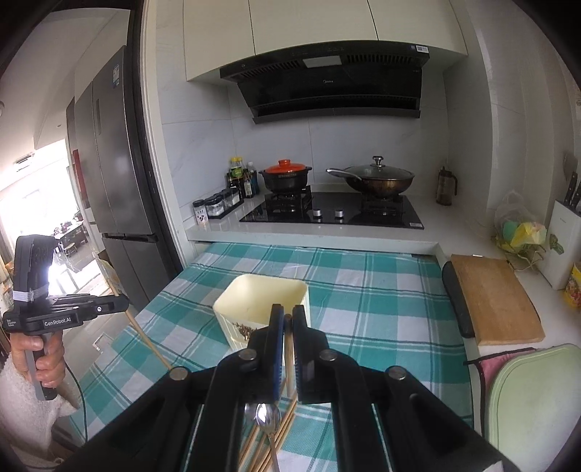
range offset the spot at pixel column 340, row 171 behind the spot at pixel column 448, row 322: 26.5 cm
dist the spot at pixel column 240, row 259 to the spot at pixel column 340, row 171: 45.6 cm
nearest to cam (the spot at pixel column 266, row 216|the spot at pixel column 248, row 133): the spot at pixel column 266, row 216
